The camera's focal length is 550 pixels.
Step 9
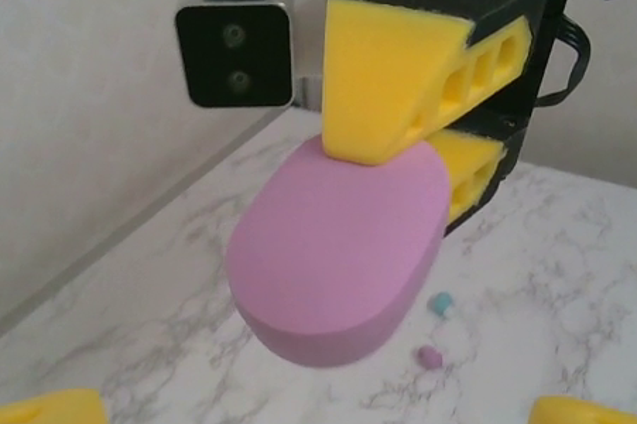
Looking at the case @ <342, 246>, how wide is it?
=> 4.1 centimeters or so.
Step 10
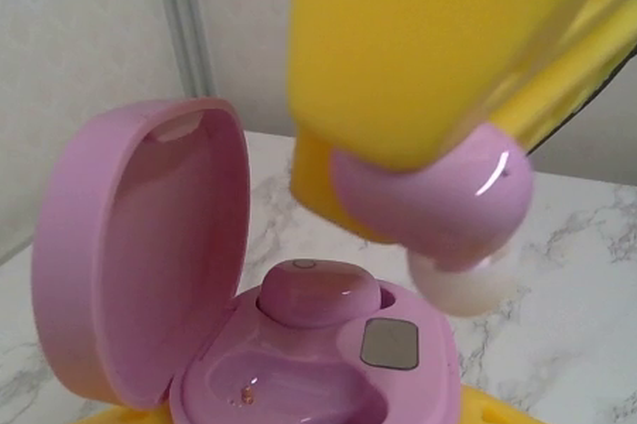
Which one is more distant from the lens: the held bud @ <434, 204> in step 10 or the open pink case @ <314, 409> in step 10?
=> The open pink case, it's more distant.
